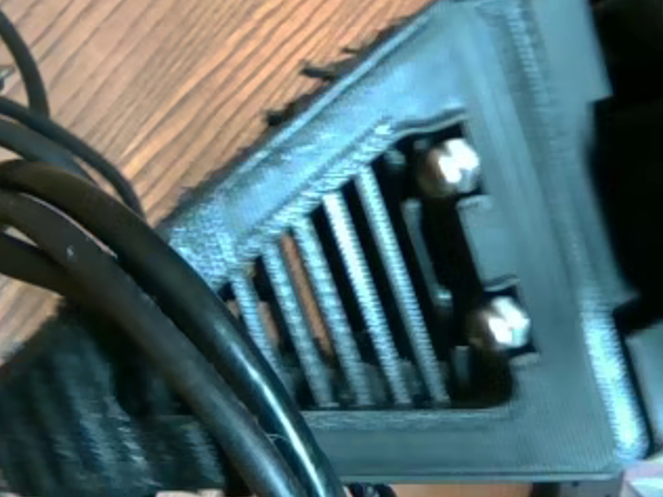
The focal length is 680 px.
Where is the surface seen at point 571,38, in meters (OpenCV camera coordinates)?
(0.029, -0.025, 0.082)

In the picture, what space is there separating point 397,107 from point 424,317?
0.027m

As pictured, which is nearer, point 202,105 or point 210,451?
point 210,451

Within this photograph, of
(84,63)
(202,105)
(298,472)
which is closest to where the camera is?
(298,472)

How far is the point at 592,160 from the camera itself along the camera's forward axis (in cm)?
8.4

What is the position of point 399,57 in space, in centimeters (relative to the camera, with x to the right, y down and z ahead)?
(0.8, -2.2, 7.9)

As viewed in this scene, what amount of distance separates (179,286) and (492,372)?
40 mm

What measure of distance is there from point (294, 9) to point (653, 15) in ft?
1.331

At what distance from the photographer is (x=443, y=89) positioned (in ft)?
0.264

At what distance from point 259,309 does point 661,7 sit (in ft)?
0.198

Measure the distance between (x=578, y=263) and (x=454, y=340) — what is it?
1.9 cm

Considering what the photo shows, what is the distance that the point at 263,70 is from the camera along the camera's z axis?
1.416 ft

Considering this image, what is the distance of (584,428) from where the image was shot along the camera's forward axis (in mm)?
83

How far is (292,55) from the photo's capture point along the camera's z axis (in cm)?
44.9

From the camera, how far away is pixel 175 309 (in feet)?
0.243

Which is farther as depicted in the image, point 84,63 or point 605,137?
point 84,63

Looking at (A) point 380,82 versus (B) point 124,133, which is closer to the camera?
(A) point 380,82

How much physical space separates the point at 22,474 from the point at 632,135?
85 millimetres

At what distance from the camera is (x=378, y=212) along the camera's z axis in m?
0.085

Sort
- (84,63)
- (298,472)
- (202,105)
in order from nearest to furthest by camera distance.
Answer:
(298,472) → (84,63) → (202,105)

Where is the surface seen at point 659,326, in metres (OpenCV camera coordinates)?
(0.041, 0.010, 0.083)

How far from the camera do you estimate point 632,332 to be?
0.273 ft

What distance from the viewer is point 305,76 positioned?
17.80 inches
